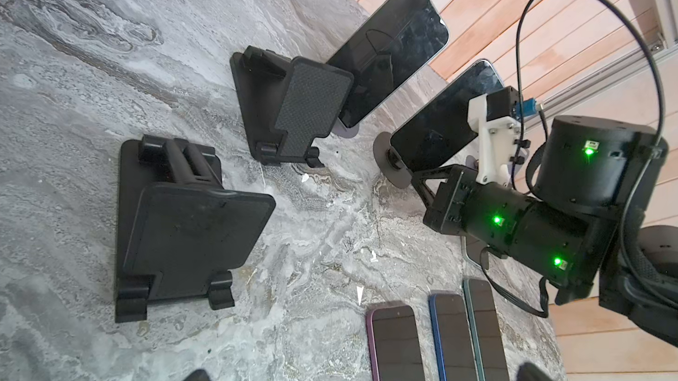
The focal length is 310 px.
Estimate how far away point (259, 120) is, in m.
0.316
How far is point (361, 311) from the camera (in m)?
0.333
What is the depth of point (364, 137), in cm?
43.8
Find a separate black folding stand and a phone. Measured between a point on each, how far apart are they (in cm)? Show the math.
Separate black folding stand: pixel (190, 226), depth ≈ 17.3 cm
Phone: pixel (394, 346), depth ≈ 33.8 cm
Difference across the image ≈ 18.4 cm
Depth difference = 33.8 - 17.3 = 16.5 cm
Total distance = sqrt(difference across the image^2 + depth difference^2) = sqrt(18.4^2 + 16.5^2) = 24.7 cm
